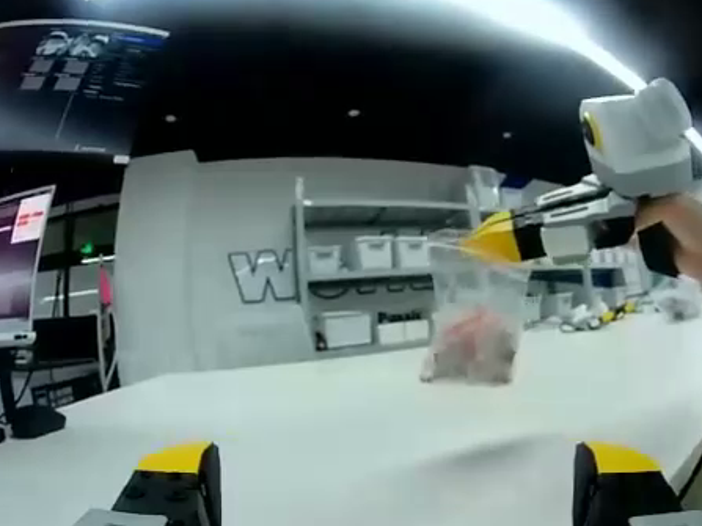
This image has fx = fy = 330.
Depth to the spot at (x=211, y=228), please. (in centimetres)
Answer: 268.5 centimetres
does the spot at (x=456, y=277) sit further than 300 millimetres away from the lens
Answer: nope
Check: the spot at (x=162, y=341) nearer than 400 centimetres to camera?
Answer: yep
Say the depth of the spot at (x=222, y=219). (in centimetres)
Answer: 272.4 centimetres
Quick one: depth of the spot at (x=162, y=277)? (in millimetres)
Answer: 2506 millimetres
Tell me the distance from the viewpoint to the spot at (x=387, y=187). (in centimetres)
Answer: 309.3 centimetres
